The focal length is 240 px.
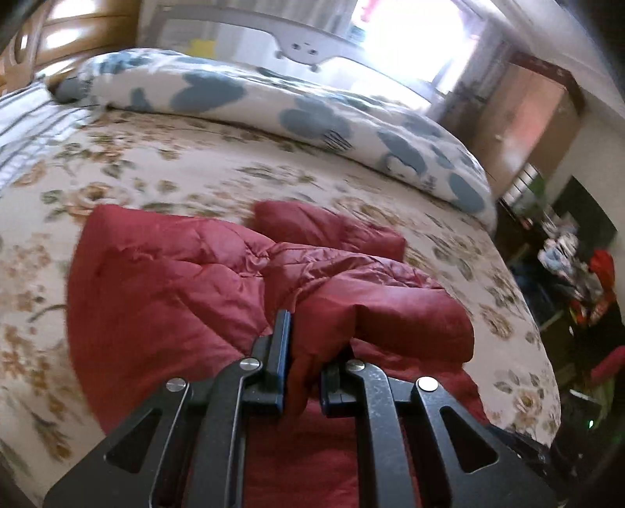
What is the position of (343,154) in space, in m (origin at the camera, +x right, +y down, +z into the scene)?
(0.134, -0.319, 0.698)

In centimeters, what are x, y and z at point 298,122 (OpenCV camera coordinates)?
(-0.7, -38.5, 61.8)

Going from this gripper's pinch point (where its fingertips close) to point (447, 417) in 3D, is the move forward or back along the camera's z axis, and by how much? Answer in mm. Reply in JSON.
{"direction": "back", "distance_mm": 83}

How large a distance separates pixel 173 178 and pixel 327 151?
1.632 feet

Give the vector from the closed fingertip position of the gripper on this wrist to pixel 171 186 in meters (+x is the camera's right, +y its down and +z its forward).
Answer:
(-0.230, -0.159, 0.244)

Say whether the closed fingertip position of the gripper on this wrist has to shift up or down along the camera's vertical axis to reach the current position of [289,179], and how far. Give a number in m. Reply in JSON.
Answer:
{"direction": "up", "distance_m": 0.206}

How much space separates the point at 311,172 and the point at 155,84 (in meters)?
0.577

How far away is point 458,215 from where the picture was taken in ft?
2.758

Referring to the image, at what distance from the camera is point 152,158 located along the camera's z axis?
40.6 centimetres

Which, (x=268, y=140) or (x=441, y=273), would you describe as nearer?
(x=441, y=273)

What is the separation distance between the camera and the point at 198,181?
0.408 m

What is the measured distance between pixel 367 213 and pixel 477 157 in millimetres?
2101

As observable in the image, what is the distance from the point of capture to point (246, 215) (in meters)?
0.392

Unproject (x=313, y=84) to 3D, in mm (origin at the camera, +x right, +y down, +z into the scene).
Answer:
(52, -677, 779)

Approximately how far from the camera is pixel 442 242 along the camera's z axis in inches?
23.93

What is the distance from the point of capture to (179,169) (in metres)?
0.413

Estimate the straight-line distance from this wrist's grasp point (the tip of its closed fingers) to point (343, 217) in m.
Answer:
0.281

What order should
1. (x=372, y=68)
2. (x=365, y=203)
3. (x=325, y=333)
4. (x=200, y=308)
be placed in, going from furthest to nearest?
(x=372, y=68)
(x=365, y=203)
(x=200, y=308)
(x=325, y=333)

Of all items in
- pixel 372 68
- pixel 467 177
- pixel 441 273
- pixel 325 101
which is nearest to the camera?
pixel 441 273

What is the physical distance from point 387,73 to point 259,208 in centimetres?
135.3

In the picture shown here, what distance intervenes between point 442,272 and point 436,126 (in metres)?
0.877

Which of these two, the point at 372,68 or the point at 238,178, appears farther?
the point at 372,68

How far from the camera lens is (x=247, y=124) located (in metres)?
0.617

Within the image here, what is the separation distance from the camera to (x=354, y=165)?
722mm

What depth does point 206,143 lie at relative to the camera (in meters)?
0.511

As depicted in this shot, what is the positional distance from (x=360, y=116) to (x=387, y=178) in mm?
237

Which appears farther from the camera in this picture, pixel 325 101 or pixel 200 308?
pixel 325 101
